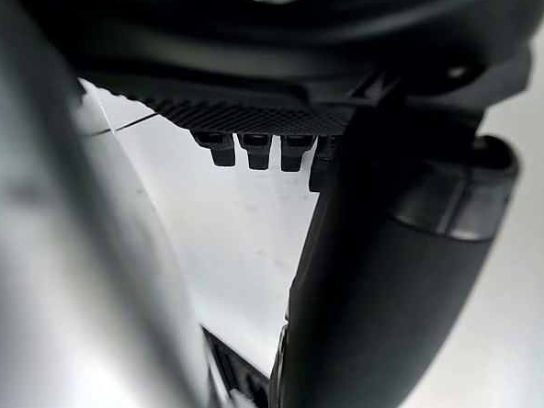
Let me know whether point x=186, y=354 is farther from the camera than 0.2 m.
no
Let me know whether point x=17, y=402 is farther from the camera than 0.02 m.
yes
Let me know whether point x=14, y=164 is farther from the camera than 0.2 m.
no
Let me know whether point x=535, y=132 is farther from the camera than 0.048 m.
yes
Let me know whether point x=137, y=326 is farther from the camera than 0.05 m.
yes
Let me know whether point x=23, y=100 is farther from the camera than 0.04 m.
yes
